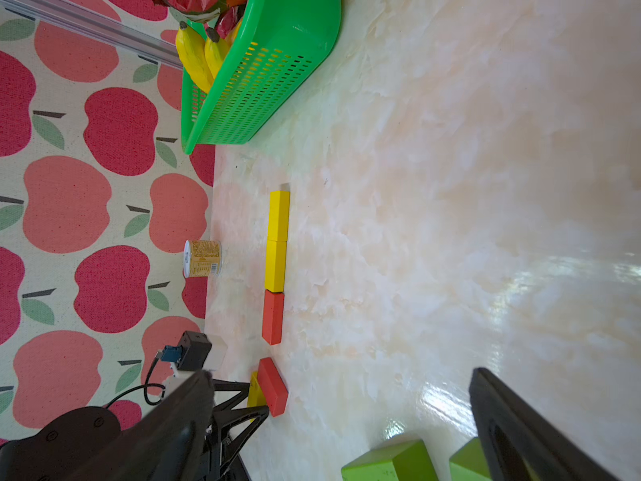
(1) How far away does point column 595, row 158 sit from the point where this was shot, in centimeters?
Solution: around 11.1cm
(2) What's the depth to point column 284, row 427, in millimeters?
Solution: around 338mm
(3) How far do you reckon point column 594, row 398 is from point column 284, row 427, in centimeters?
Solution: around 31.7cm
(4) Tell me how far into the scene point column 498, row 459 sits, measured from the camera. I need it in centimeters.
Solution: around 7.9cm
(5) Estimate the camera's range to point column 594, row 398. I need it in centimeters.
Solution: around 10.9cm
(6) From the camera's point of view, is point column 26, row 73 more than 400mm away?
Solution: yes
